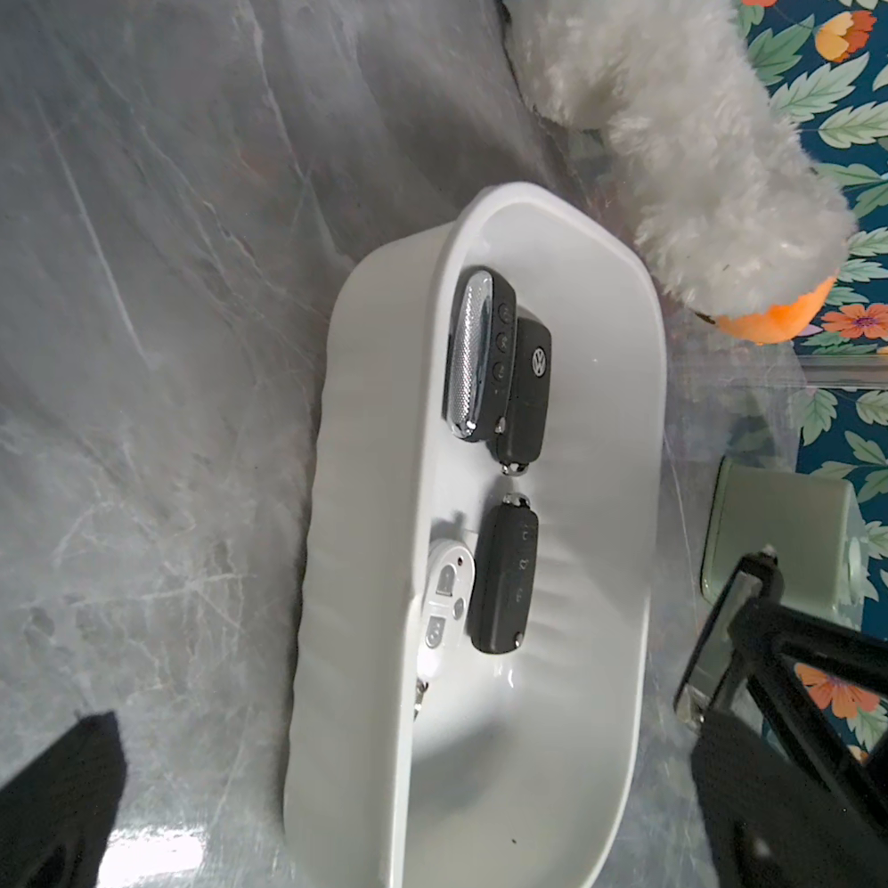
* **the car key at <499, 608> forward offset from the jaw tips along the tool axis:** 5.5 inches
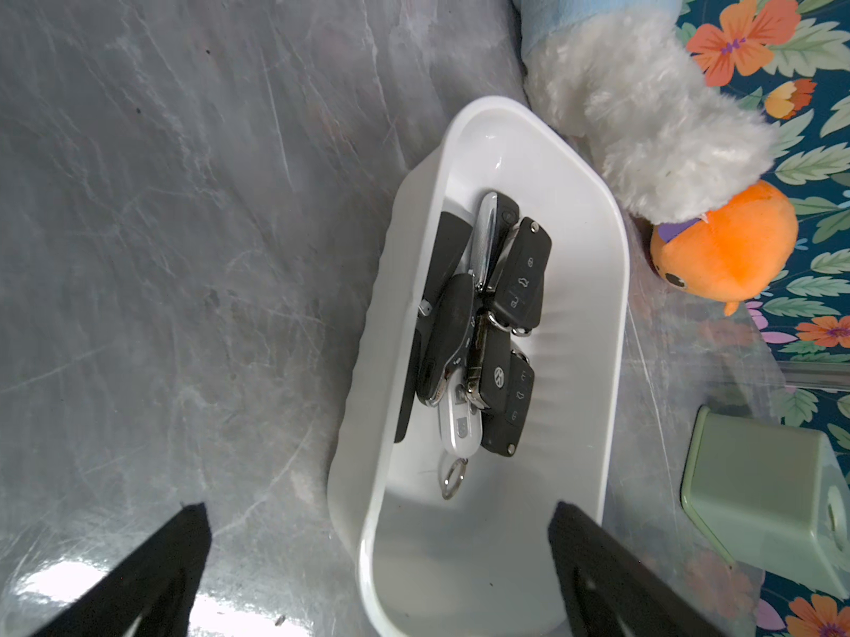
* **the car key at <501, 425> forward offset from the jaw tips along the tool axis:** 4.7 inches
